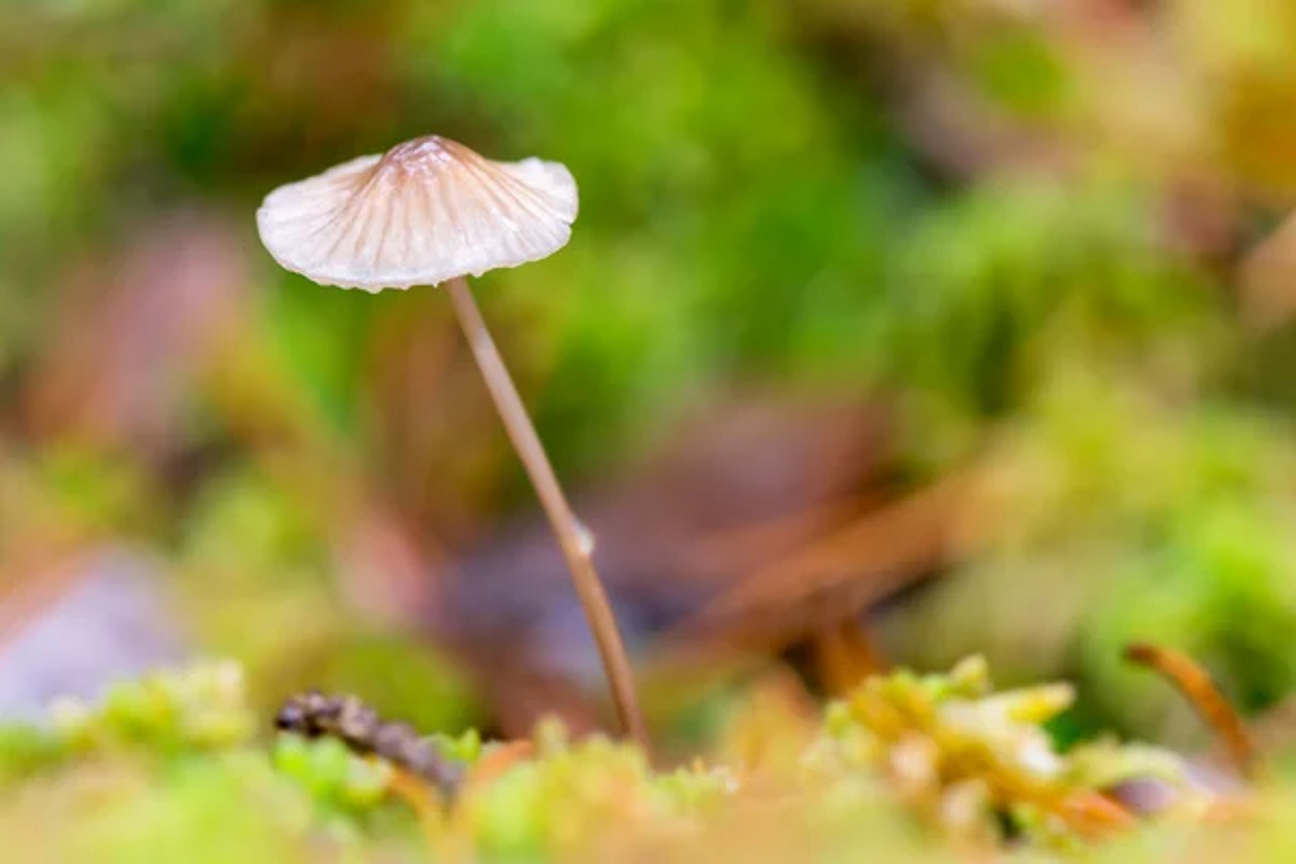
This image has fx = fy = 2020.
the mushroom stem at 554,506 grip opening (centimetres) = 0.2
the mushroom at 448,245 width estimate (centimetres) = 2.1
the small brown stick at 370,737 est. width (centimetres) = 0.3
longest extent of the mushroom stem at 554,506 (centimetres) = 4.1
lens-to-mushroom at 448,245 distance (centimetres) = 15.6
